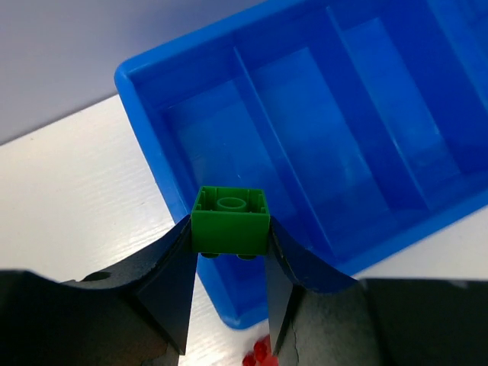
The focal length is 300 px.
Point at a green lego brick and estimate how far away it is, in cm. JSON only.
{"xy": [229, 221], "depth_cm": 12.2}
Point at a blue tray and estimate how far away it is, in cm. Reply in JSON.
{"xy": [149, 114], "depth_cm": 21.7}
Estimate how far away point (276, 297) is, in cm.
9.0
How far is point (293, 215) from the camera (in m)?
0.28
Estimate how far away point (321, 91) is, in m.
0.29
